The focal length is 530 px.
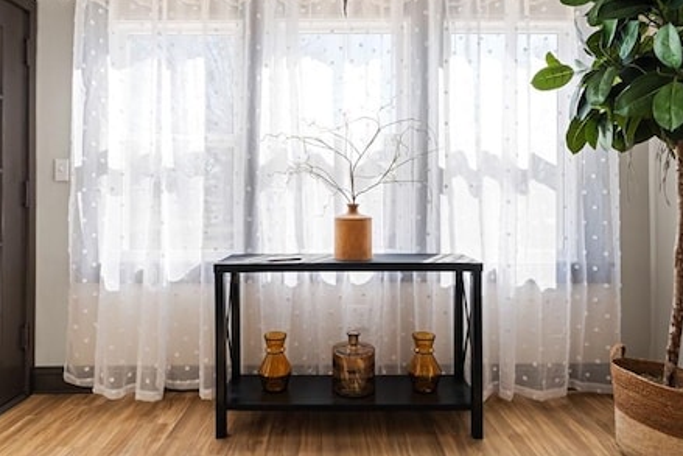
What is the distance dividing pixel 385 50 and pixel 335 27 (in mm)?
262

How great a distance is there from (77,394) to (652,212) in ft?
9.90

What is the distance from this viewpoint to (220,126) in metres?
2.53

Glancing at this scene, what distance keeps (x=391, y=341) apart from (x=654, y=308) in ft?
4.39

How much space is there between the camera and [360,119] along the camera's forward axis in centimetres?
250

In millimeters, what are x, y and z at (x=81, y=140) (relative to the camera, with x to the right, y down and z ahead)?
(-1251, -421, 2524)

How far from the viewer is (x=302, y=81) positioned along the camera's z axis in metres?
2.50

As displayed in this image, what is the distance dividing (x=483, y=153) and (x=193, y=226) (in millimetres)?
1416

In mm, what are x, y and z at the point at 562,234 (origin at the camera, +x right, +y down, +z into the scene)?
(1045, 25, 2541)

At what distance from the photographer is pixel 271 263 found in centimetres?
218

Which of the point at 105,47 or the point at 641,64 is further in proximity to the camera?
the point at 105,47

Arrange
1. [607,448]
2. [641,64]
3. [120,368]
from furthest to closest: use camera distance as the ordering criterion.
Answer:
[120,368]
[607,448]
[641,64]

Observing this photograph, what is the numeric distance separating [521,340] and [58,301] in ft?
7.53

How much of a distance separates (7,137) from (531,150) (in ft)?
8.10

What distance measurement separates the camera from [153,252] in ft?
8.25

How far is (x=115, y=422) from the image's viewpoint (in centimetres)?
239

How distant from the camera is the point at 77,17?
248 cm

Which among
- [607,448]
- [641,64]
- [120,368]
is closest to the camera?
[641,64]

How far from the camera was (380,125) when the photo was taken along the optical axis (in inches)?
98.7

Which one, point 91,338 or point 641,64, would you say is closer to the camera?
point 641,64

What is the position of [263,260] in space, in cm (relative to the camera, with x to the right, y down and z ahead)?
(-33, 13, 226)

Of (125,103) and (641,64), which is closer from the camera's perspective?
(641,64)

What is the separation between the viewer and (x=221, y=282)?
217 centimetres
